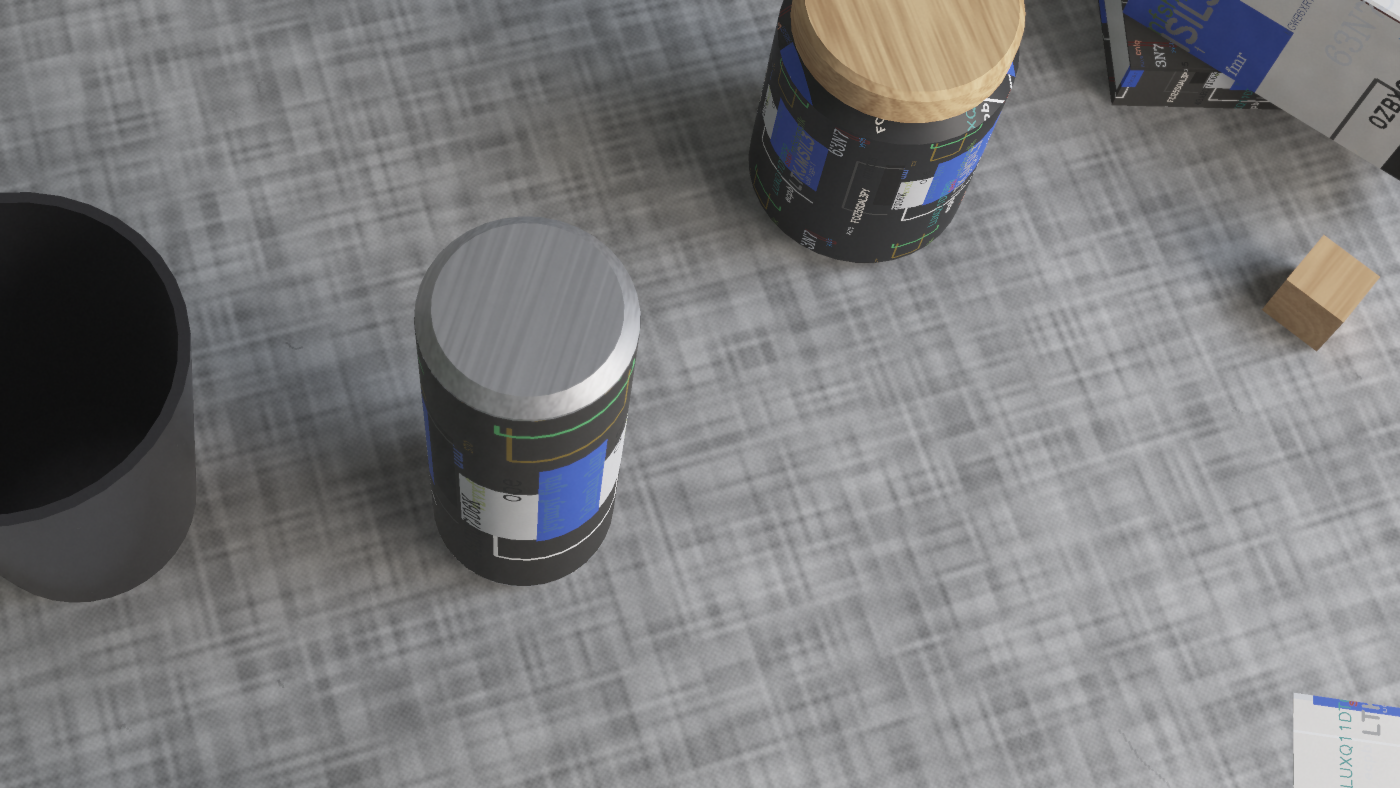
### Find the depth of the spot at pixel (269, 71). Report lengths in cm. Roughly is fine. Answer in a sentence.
It's about 62 cm away.

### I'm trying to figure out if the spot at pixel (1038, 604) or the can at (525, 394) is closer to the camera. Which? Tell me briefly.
Should be the can at (525, 394).

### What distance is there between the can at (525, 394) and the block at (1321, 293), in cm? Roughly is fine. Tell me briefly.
Best guess: 28 cm.

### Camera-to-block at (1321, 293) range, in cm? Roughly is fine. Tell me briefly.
About 60 cm from the camera.

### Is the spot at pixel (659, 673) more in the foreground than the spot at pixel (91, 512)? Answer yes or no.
No.

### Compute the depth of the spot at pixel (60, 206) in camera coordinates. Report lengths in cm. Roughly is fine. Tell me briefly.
48 cm or so.

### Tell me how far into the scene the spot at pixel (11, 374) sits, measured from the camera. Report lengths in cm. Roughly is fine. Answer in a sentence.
Its depth is about 54 cm.

